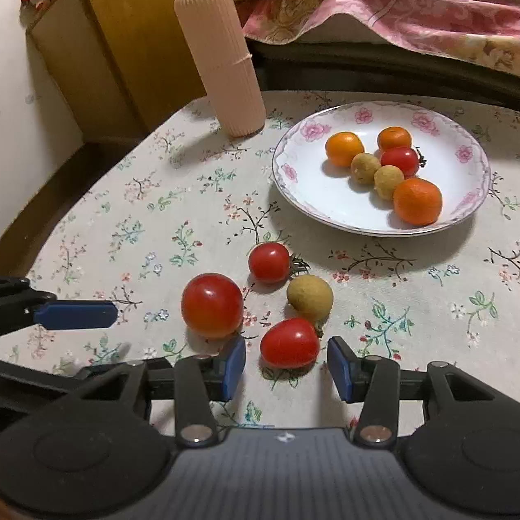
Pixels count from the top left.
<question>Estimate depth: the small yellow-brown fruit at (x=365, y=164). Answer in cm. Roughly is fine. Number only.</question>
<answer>23</answer>
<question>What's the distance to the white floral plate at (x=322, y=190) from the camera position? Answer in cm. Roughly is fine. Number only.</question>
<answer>25</answer>
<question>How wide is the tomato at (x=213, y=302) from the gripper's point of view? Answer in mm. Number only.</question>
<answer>39</answer>
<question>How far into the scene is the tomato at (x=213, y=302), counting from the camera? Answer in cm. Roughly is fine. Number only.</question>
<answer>18</answer>
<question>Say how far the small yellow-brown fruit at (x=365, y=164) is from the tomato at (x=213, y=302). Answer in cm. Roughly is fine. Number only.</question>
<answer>16</answer>
